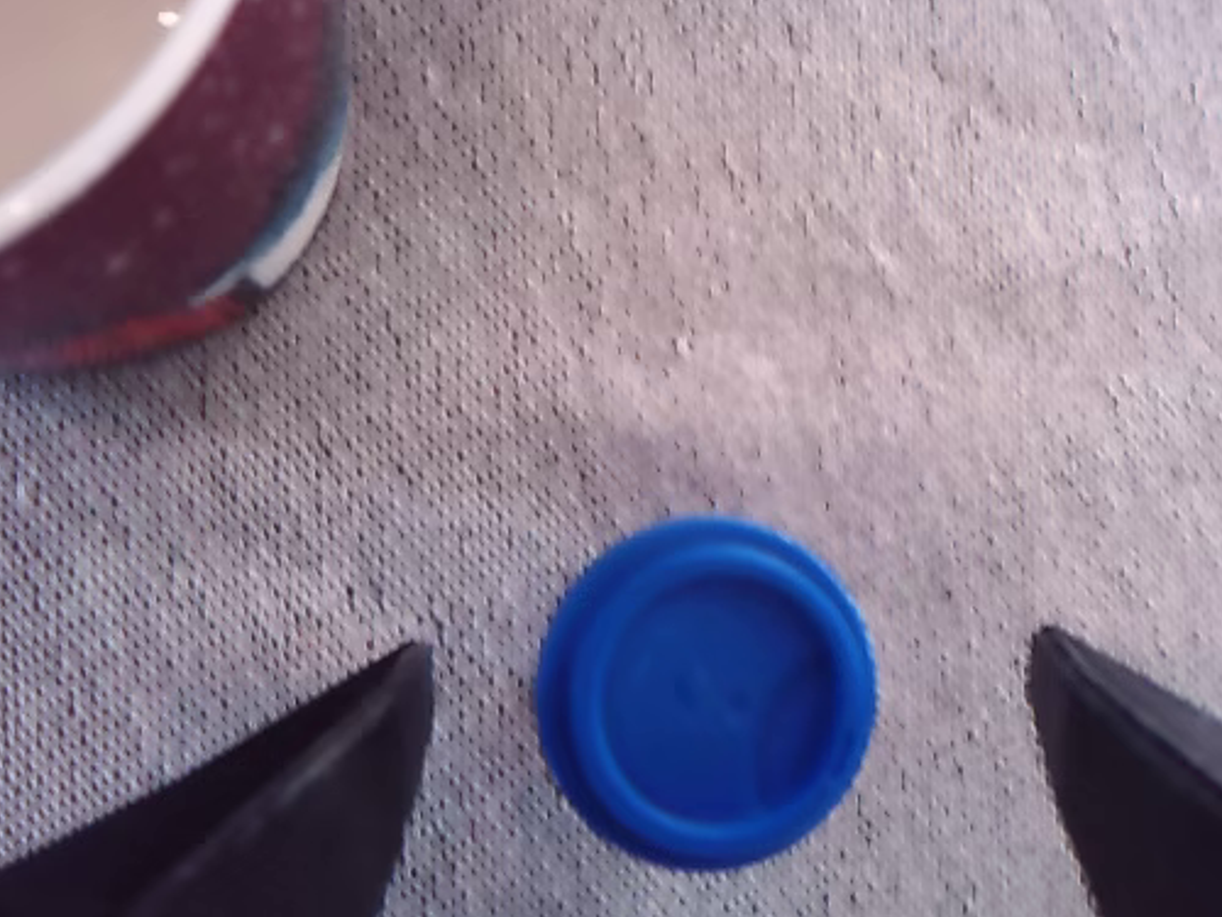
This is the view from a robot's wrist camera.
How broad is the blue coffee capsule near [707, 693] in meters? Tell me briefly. 0.036 m
